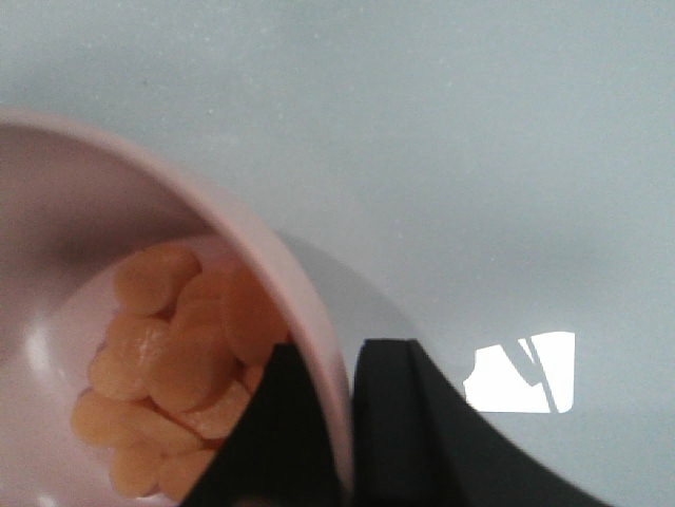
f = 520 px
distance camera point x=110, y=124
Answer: 16.7 cm
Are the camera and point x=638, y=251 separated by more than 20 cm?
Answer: no
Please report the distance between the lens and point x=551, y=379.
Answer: 16.2 cm
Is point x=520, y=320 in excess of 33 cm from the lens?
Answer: no
